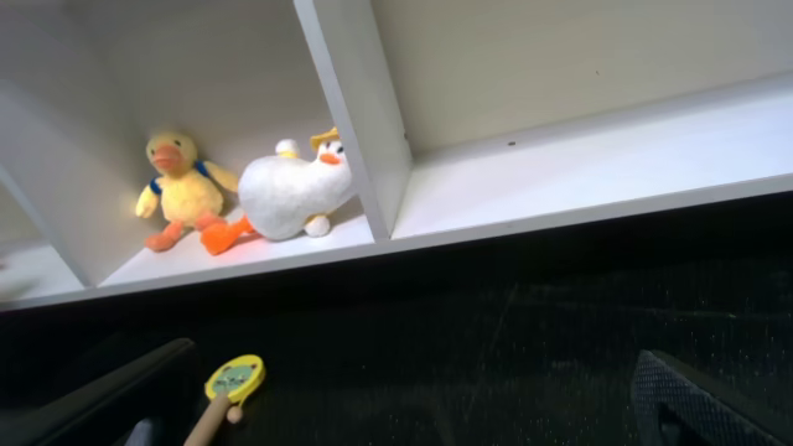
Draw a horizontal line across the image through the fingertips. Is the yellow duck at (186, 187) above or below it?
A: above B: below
A
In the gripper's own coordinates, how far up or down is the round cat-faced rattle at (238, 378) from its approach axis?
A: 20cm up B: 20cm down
B
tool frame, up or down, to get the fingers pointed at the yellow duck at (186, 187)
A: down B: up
A
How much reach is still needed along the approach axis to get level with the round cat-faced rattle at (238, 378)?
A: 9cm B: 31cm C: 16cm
C
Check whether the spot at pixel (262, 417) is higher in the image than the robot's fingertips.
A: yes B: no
B
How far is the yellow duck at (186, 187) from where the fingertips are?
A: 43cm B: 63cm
A
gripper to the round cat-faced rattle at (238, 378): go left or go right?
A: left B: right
A
